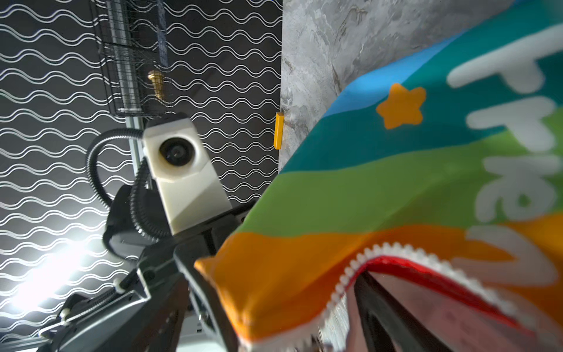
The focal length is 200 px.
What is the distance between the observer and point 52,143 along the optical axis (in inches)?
19.60

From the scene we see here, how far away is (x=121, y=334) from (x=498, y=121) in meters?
0.152

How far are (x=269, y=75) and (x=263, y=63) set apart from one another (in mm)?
34

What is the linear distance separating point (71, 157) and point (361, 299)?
0.711 m

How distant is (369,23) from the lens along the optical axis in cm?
20.1

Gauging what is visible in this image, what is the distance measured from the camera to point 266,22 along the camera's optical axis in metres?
0.546

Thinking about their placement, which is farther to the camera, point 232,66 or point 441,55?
point 232,66

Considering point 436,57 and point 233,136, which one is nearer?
point 436,57

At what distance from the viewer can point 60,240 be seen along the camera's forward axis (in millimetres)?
557

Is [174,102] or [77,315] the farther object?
[174,102]

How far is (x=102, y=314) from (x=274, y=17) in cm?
69.4

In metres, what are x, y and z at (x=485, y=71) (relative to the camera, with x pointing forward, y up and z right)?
(0.078, 0.037, 0.085)

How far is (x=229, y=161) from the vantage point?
61.9 cm

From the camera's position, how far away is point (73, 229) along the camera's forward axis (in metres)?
0.557

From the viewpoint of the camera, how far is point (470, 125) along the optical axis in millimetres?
83

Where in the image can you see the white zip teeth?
(350, 274)

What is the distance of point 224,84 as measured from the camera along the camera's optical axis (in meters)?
0.561

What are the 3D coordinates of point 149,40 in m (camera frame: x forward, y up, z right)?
(0.498, 0.311, -0.306)
